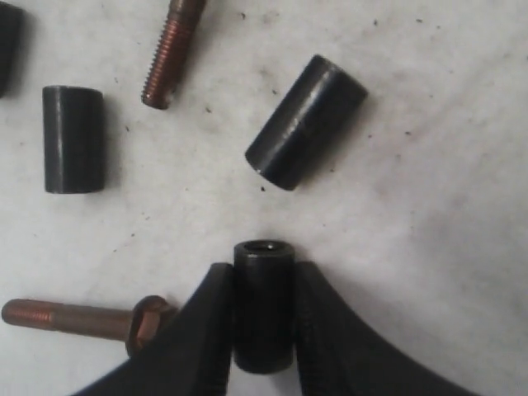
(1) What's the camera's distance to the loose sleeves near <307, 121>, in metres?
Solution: 0.103 metres
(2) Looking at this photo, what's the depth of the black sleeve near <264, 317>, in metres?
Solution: 0.107 metres
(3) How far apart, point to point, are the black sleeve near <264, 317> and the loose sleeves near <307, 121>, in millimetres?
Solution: 52 millimetres
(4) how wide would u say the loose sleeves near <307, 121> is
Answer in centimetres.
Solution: 1.7 centimetres
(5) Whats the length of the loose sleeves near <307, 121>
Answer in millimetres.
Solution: 34 millimetres
